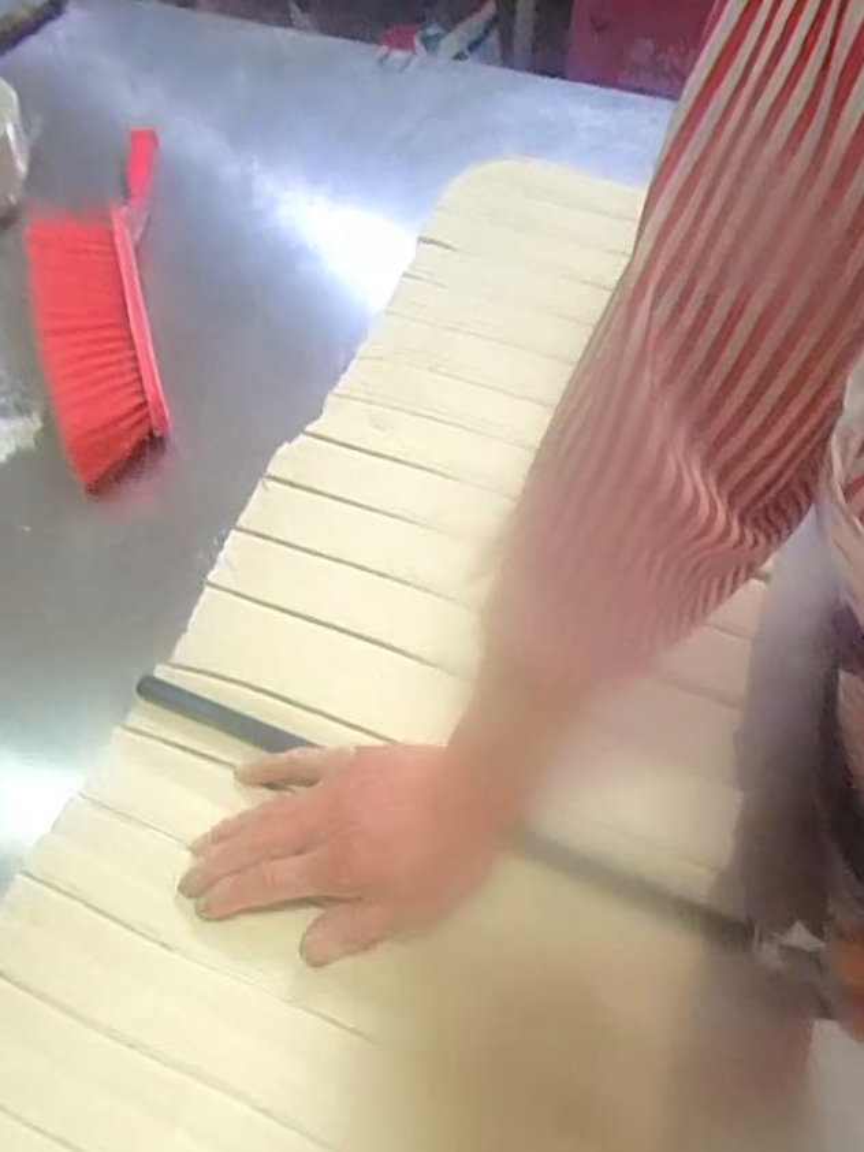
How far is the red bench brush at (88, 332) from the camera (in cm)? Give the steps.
Edges: (128, 130), (142, 459)
Actual size parallel to the image plane ≈ 25.5 cm
Size in pixels = √((142 − 128)² + (459 − 130)²) = 329 px
Focal length ≈ 790 px
Depth = focal length × actual size ÷ size in pixels = 790 × 25.5 ÷ 329 = 61.2 cm
